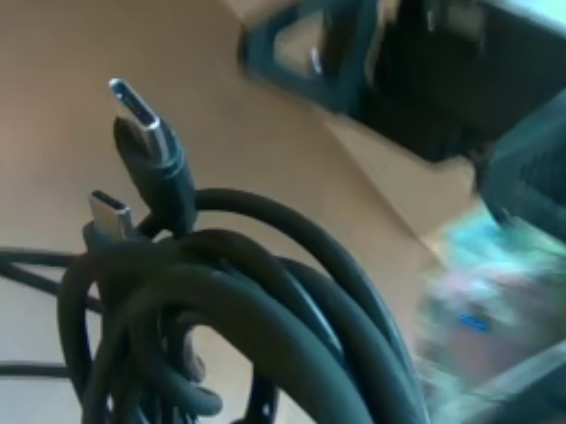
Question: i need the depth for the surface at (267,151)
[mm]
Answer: I'd estimate 735 mm.

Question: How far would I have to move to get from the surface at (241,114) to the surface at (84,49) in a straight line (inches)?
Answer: Around 7.4 in, point to point.

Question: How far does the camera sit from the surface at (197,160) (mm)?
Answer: 622 mm.

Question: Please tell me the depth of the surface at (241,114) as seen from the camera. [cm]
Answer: I'd estimate 73.8 cm.

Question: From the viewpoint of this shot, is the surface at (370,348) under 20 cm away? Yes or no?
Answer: yes

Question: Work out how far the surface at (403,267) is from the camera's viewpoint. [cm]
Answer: It's about 85.3 cm away.

